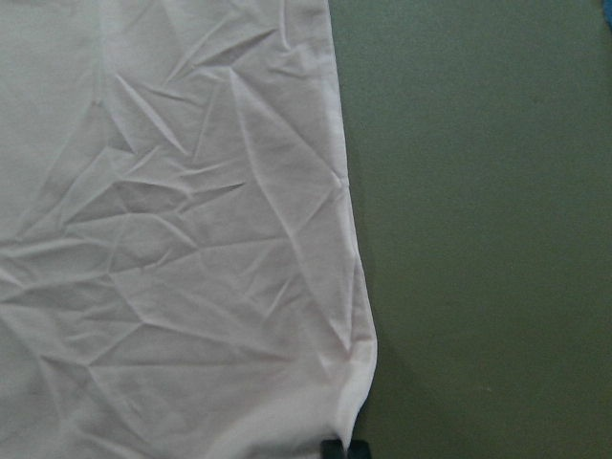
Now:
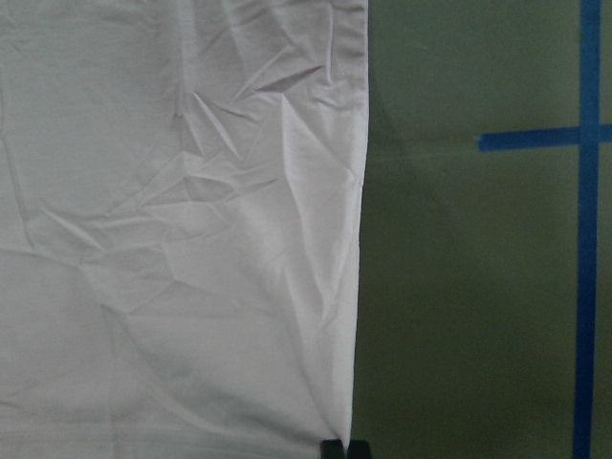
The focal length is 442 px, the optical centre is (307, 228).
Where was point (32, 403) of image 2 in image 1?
out of view
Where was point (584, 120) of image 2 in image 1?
out of view
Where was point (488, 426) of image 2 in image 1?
out of view
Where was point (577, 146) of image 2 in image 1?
out of view
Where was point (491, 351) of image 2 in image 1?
out of view
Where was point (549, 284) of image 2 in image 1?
out of view
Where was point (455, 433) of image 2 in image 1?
out of view
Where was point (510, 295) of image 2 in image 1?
out of view
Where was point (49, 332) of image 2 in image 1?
out of view
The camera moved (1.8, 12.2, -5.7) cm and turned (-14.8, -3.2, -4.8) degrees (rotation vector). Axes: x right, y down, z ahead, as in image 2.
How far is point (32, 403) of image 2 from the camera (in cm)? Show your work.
Match in image 1: out of view, so can't triangulate
Estimated depth ≈ 26.7 cm
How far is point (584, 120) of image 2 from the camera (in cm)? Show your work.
Match in image 1: out of view, so can't triangulate
Estimated depth ≈ 23.8 cm
